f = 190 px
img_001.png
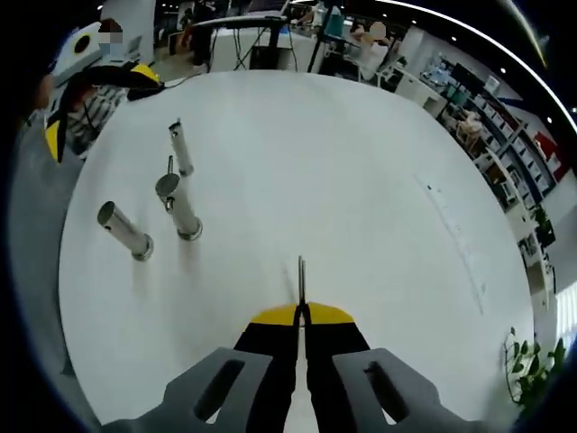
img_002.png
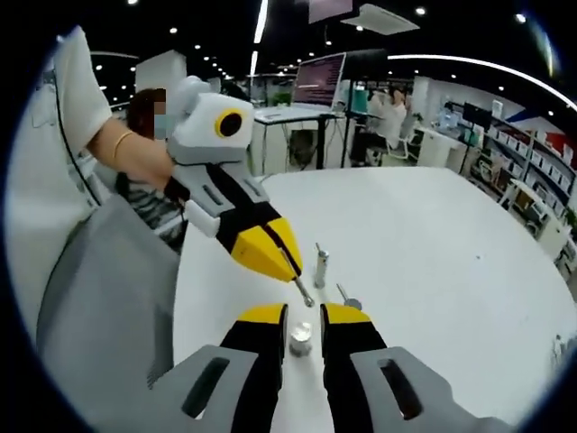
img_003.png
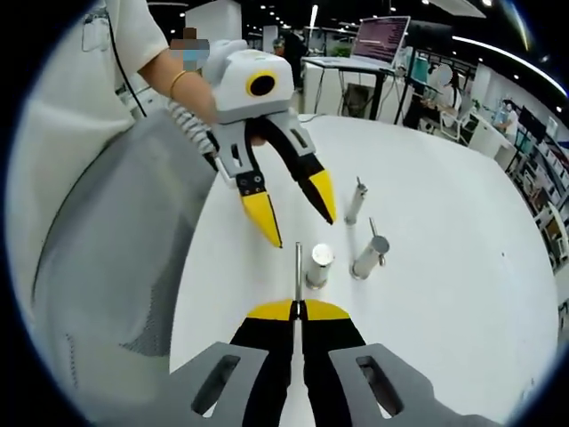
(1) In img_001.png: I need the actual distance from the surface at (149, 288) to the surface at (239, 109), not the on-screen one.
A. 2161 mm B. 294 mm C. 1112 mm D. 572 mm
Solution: B. 294 mm
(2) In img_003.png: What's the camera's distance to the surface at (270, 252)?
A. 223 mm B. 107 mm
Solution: A. 223 mm
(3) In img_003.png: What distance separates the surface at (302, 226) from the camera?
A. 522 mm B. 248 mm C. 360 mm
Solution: B. 248 mm
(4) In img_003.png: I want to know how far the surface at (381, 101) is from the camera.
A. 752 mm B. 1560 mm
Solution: B. 1560 mm
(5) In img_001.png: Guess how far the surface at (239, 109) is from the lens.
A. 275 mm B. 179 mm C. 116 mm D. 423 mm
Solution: A. 275 mm
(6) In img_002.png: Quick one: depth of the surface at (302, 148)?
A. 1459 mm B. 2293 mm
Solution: B. 2293 mm
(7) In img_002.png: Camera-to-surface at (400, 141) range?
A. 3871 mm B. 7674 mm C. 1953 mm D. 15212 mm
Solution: C. 1953 mm
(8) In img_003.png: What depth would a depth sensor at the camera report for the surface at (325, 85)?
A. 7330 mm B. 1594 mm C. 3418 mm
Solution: B. 1594 mm
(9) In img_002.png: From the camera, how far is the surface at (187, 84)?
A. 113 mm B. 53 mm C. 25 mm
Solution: A. 113 mm
